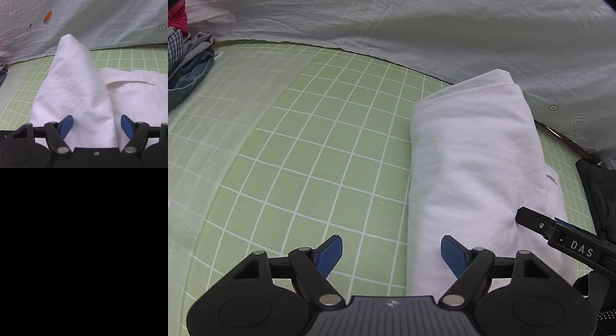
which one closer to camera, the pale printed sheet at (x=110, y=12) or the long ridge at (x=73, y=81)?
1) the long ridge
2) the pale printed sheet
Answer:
1) the long ridge
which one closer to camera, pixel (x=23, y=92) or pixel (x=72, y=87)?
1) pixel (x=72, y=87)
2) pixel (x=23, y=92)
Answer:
1) pixel (x=72, y=87)
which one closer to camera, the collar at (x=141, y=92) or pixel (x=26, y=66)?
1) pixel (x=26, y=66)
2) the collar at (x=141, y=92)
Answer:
2) the collar at (x=141, y=92)
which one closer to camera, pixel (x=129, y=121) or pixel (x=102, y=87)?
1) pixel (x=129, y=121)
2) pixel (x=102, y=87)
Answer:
1) pixel (x=129, y=121)
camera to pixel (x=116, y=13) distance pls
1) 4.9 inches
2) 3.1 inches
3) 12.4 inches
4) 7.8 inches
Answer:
3) 12.4 inches
